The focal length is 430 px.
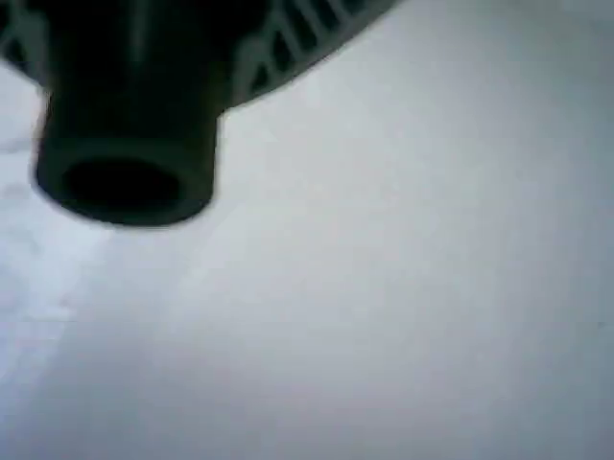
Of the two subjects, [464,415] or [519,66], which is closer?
[519,66]

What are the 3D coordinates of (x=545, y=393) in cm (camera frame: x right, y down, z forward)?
(12.6, 8.8, 22.5)

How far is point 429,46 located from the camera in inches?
6.30

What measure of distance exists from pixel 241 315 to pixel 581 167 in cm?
16.1

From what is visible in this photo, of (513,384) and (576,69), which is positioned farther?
(513,384)

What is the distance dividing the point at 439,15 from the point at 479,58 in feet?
0.071

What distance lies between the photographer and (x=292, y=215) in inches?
7.42

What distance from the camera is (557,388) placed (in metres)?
0.224

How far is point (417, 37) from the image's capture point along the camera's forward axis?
15.9 cm

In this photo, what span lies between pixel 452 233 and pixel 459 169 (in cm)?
2.9

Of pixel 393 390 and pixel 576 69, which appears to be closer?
pixel 576 69

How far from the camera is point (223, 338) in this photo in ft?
0.708

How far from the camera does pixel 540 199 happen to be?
183 mm

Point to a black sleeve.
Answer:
[126,144]

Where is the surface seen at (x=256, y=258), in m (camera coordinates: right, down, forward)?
(-0.020, 0.016, 0.197)

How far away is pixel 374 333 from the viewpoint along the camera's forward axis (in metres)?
0.213

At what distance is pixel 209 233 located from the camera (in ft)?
0.633
